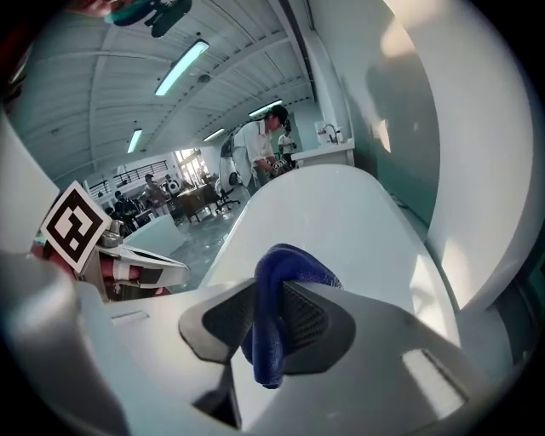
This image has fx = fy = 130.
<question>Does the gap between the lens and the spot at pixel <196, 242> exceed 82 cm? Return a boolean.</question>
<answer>true</answer>
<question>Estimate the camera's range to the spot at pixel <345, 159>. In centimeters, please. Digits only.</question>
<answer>89</answer>
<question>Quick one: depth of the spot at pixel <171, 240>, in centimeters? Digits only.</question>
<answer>185</answer>
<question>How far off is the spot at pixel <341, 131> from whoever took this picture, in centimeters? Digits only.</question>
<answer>88</answer>
